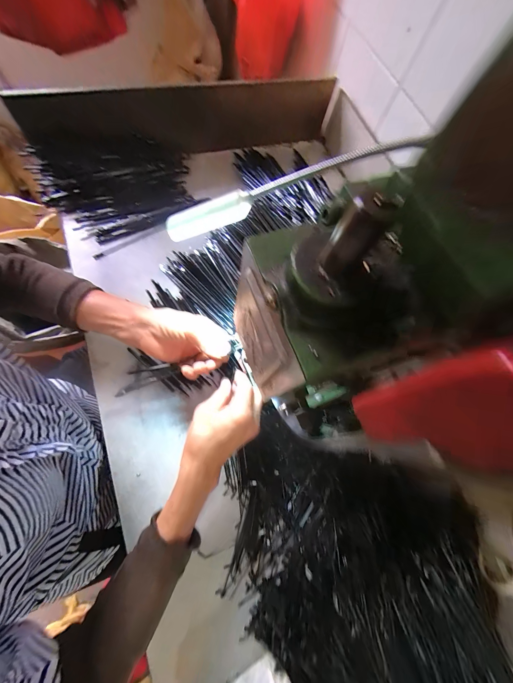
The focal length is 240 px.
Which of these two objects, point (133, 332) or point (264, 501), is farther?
point (264, 501)

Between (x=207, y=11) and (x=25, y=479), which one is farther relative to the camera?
(x=207, y=11)

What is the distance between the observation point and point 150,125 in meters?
0.438

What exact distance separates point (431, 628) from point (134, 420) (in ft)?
1.372

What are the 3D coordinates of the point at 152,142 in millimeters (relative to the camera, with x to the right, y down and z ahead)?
(-190, -364, 443)

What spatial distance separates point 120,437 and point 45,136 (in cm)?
48.9

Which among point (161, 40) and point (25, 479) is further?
point (161, 40)

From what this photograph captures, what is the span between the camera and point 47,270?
0.307m

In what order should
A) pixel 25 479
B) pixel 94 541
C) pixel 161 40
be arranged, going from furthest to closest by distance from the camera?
pixel 161 40
pixel 94 541
pixel 25 479

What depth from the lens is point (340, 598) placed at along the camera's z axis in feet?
0.886

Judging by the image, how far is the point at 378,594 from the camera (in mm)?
270

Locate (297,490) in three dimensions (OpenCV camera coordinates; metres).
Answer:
(0.055, 0.200, 0.326)

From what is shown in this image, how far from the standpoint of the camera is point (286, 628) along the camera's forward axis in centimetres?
25.4

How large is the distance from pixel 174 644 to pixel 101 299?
414 mm

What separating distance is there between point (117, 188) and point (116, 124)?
0.320ft

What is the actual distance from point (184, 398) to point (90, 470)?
0.142 meters

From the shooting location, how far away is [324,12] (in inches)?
17.36

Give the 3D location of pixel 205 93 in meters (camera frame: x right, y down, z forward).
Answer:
(-0.090, -0.440, 0.430)

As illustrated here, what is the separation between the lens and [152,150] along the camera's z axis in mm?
442

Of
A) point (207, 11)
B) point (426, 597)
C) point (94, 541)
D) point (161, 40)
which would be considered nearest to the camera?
point (426, 597)

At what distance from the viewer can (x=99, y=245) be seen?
41.3cm

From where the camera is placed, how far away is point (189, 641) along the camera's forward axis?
281 millimetres

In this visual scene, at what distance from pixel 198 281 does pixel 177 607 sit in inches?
16.97
